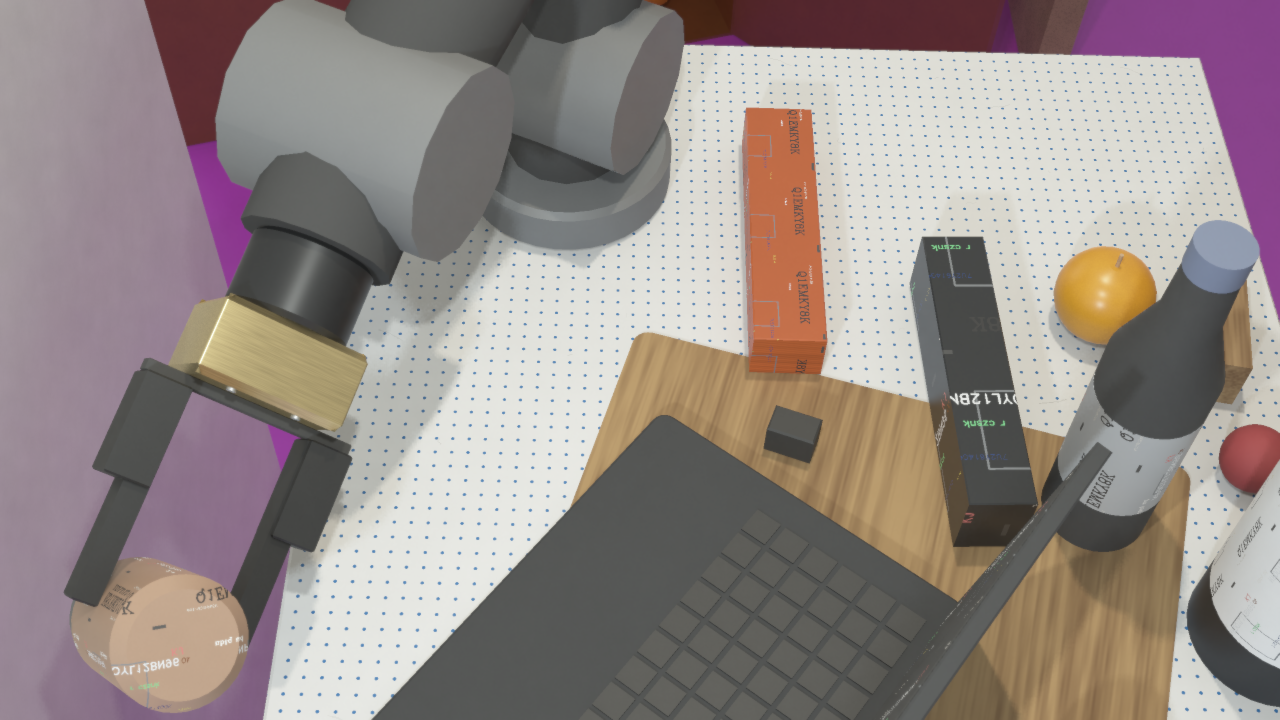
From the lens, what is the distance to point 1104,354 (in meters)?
0.793

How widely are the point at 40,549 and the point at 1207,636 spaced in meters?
0.668

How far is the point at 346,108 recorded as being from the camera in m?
0.744

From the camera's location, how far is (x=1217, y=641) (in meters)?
0.823

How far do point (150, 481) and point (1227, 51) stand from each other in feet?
6.412

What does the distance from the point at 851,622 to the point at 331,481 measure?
0.937 ft

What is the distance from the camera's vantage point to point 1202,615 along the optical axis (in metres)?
0.834

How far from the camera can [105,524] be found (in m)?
0.717

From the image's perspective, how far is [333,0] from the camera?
1976 mm

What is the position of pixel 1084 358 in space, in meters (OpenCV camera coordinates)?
(0.275, -0.001, 0.964)

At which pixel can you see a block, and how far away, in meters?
[792,434], 0.894 meters

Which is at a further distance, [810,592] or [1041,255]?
[1041,255]

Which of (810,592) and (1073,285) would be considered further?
(1073,285)

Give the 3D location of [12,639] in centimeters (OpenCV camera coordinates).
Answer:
(-35.7, 15.9, 88.6)

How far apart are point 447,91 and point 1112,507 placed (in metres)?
0.417

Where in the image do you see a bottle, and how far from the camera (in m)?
(1154, 391), 0.765 m

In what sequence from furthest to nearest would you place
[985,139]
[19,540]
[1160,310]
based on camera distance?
[985,139], [19,540], [1160,310]

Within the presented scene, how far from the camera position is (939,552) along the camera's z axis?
877mm

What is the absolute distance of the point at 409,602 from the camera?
85.0 centimetres
